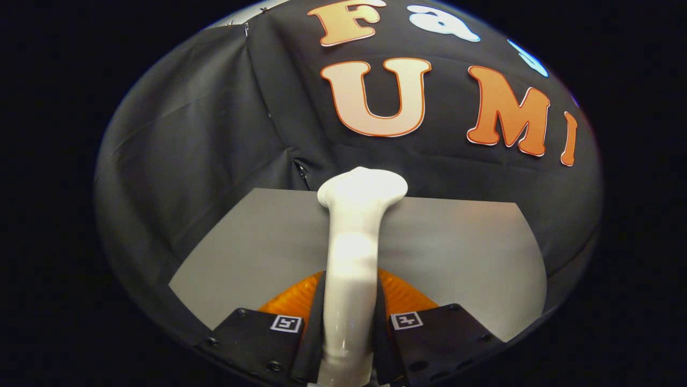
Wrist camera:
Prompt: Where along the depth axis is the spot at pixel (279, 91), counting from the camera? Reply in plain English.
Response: Looking through the camera, the spot at pixel (279, 91) is about 536 mm away.

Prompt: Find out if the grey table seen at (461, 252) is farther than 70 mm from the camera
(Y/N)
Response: Y

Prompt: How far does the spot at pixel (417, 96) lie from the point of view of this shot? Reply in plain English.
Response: In camera coordinates, the spot at pixel (417, 96) has a depth of 412 mm.

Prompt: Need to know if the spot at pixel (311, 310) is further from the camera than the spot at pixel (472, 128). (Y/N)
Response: N

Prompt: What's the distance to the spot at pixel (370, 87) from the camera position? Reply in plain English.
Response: Measured from the camera, the spot at pixel (370, 87) is 457 mm away.

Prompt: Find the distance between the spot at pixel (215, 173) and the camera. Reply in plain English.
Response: Relative to the camera, the spot at pixel (215, 173) sits at a depth of 446 mm.

